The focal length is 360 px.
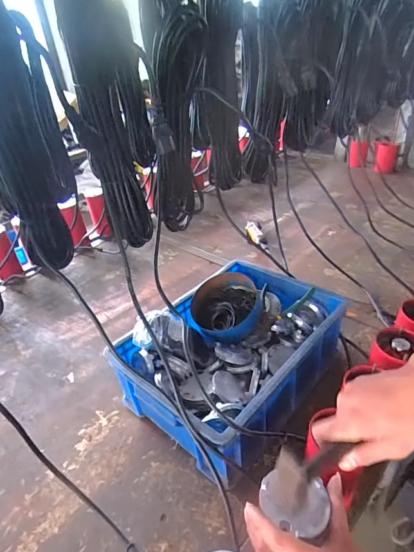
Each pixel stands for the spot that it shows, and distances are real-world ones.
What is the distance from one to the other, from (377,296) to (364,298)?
44 millimetres

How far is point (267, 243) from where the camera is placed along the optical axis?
1.204 m

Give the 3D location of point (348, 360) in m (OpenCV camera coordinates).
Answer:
(0.313, 0.186, 0.792)

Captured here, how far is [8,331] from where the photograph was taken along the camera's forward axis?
97.4 centimetres

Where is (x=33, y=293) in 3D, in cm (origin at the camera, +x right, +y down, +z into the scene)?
(-54.5, 5.7, 112.0)

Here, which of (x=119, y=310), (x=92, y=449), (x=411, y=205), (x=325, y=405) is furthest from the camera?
(x=411, y=205)

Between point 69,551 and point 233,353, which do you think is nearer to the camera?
point 69,551

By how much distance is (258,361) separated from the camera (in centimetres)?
69.6

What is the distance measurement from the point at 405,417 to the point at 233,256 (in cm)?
89.4

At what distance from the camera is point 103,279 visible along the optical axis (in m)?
1.155

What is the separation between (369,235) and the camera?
4.110 ft

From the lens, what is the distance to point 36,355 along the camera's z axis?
0.884m

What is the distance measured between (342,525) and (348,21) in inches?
41.54

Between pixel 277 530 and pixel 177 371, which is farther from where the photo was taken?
pixel 177 371

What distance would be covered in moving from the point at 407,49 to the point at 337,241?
659mm

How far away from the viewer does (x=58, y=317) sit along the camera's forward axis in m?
1.003

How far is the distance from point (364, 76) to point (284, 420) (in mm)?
984

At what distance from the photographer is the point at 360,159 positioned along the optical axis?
1878mm

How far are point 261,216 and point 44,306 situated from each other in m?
0.866

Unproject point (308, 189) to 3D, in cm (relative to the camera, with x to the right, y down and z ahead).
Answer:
(46.2, -39.3, 164.4)

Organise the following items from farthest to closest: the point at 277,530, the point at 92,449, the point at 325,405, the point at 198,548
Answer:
the point at 325,405 → the point at 92,449 → the point at 198,548 → the point at 277,530

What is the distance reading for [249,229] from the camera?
1291mm
